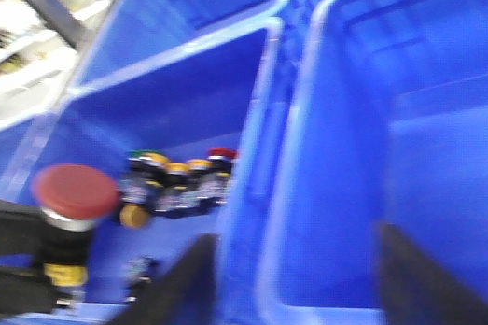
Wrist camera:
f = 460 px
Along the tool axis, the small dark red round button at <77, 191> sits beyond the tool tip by 6.5 inches.
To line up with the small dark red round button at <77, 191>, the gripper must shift left.
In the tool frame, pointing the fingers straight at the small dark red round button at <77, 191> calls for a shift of 5.3 inches to the left and 2.5 inches down.
